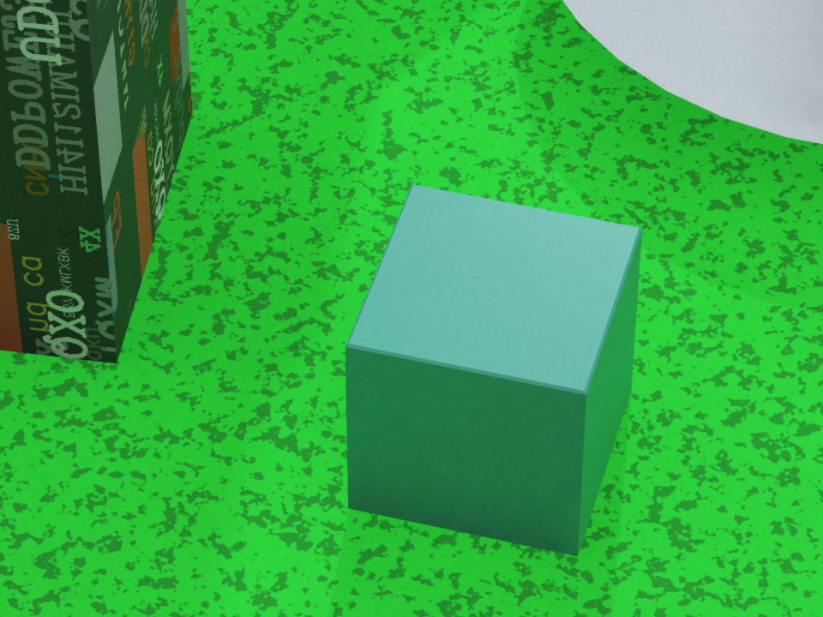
I need the actual distance from the block @ 491,368 to the point at 27,365, not the on-screen one. Answer in inches.
5.0 inches.
What's the distance to the block @ 491,368 from the camera position? Answer in inches.
28.3 inches.
How distant is the point at 519,452 from the point at 622,496? Answer in inches.
1.6 inches.
From where this photo was taken, how far away is the point at 27,365? Answer in inches.
31.2 inches.
How far does the camera sit from the point at 622,496? Answer in inches.
30.1 inches.
